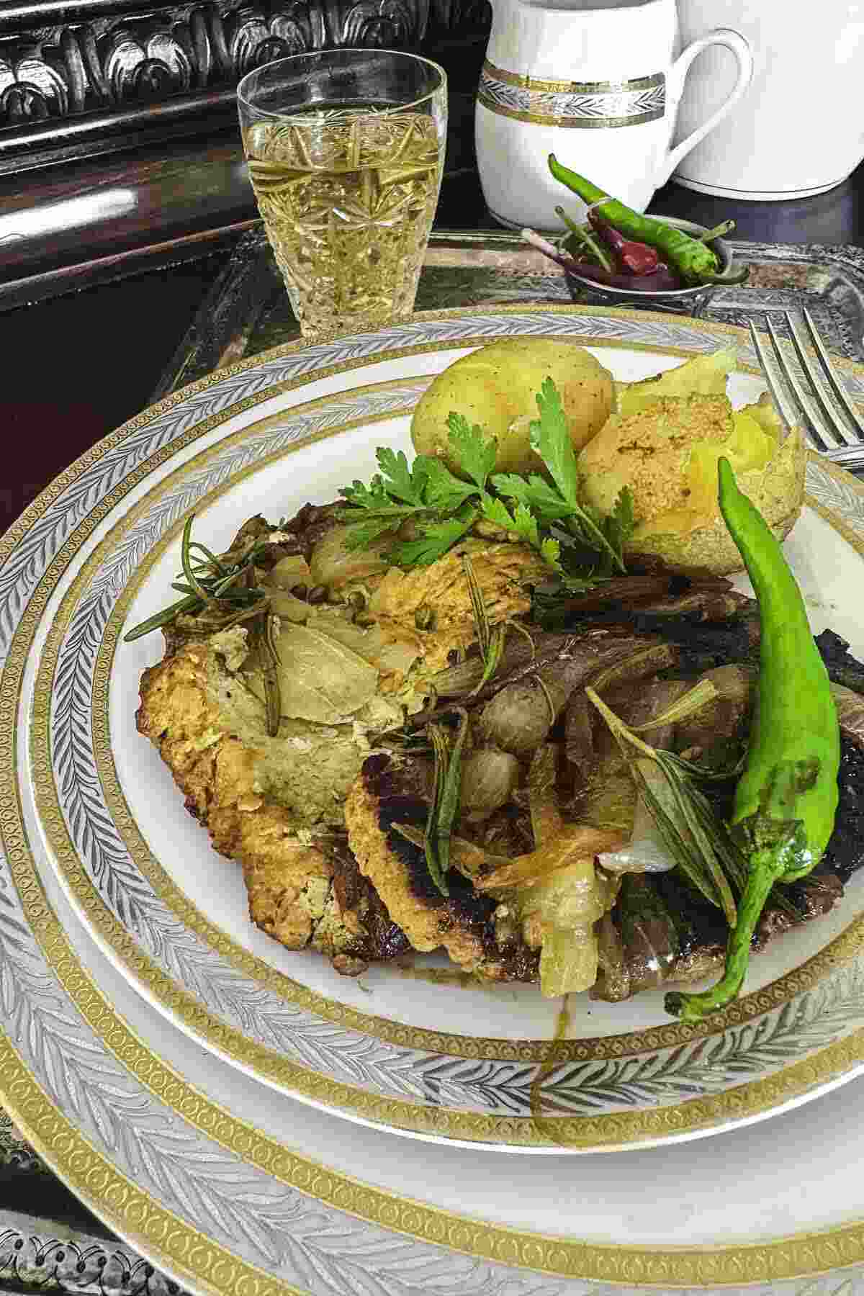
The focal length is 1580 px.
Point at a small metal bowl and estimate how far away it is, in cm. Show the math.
Location: (649, 298)
Edges: (570, 294), (734, 268)
Size in the image = sqrt((734 - 570)**2 + (294 - 268)**2) = 166 px
Actual size ~ 6.2 cm
Distance = focal length * actual size / size in the image = 1580 * 6.2 / 166 = 59.0 cm
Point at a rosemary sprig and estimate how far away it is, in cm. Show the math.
Location: (682, 810)
Edges: (591, 688), (736, 919)
Size in the image = sqrt((736 - 591)**2 + (919 - 688)**2) = 273 px
Actual size ~ 5.9 cm
Distance = focal length * actual size / size in the image = 1580 * 5.9 / 273 = 34.1 cm
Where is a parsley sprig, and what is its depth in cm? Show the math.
Location: (491, 500)
Edges: (341, 492), (631, 511)
Size in the image = sqrt((631 - 341)**2 + (511 - 492)**2) = 291 px
Actual size ~ 8.1 cm
Distance = focal length * actual size / size in the image = 1580 * 8.1 / 291 = 44.0 cm
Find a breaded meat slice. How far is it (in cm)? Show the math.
Location: (259, 818)
Edges: (163, 662), (371, 960)
Size in the image = sqrt((371 - 163)**2 + (960 - 662)**2) = 363 px
Actual size ~ 8.7 cm
Distance = focal length * actual size / size in the image = 1580 * 8.7 / 363 = 37.9 cm
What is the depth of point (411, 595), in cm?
41.8
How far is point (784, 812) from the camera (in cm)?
34.3
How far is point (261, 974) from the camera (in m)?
0.353
